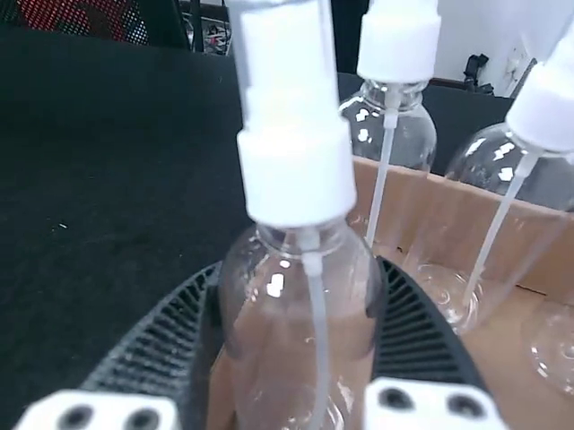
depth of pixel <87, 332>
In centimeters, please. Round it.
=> That's 18 centimeters.
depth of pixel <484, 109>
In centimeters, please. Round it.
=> That's 30 centimeters.
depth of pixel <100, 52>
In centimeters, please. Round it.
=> That's 33 centimeters.
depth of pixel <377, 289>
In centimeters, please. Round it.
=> That's 11 centimeters.
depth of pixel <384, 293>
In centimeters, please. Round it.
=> That's 11 centimeters.
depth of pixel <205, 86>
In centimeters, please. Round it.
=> That's 30 centimeters.
